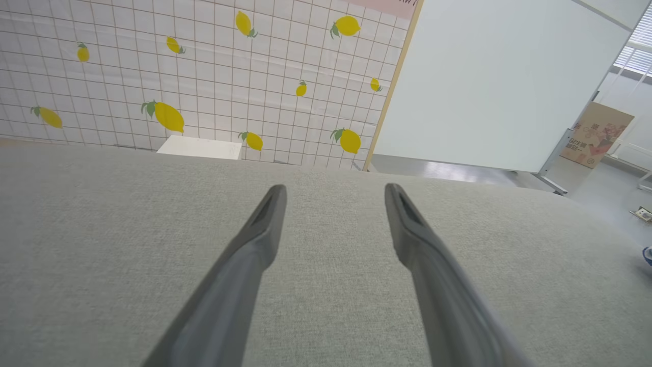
Q1. Guess how far the spot at (578,33) is from the lens.
A1. 39.2 inches

Q2. What distance is there between the spot at (578,33) and the spot at (447,312)?
A2. 61.2 inches

Q3. Estimate the distance between the camera and the spot at (158,254).
A3. 7.7 inches

Q4. What's the camera depth reading for the spot at (45,221)?
A4. 7.9 inches

Q5. From where the camera sits, does the spot at (536,23) lie nearer than the spot at (447,312)? Yes or no?
A5. no

Q6. By how much does the camera's distance to the spot at (417,72) exceed its distance to the spot at (203,269)?
A6. 31.0 inches

